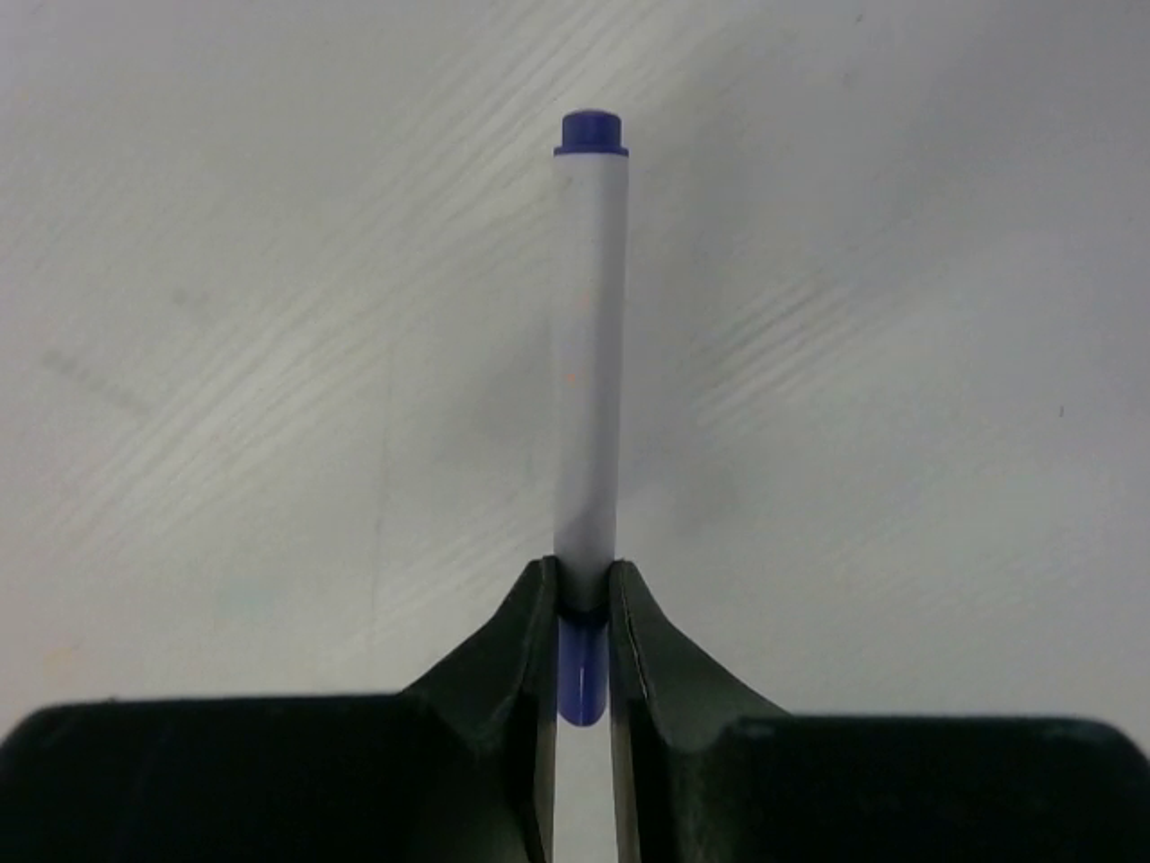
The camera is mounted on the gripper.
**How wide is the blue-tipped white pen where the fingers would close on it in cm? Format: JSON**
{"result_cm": 1.1}

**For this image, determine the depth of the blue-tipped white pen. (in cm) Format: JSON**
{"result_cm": 11.9}

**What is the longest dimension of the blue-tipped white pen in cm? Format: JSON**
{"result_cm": 11.6}

